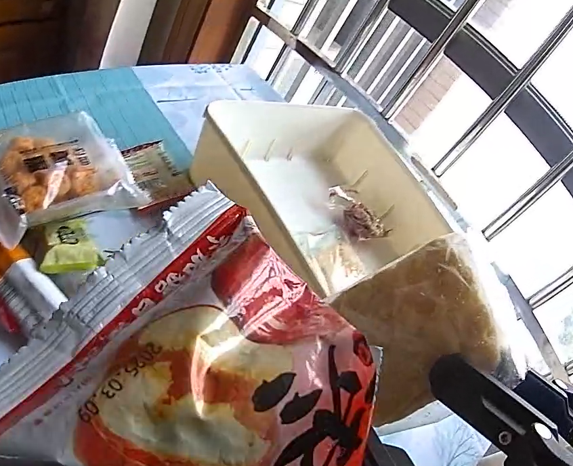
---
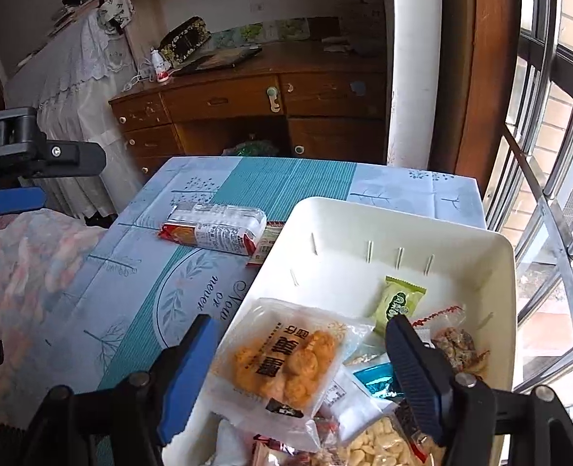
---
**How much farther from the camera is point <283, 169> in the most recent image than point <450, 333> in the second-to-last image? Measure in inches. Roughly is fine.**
16 inches.

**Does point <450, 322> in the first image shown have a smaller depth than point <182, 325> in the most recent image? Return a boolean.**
True

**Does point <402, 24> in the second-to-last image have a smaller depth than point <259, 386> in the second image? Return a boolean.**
False

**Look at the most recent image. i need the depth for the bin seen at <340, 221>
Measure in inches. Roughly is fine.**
Around 13 inches.

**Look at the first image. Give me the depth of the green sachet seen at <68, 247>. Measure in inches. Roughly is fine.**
Around 11 inches.

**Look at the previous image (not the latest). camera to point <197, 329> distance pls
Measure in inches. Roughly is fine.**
Around 3 inches.

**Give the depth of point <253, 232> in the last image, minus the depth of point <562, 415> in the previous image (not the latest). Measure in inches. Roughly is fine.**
10 inches.

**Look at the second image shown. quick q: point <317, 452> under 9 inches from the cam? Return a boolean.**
True

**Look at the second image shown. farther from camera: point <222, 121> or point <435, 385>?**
Point <222, 121>.

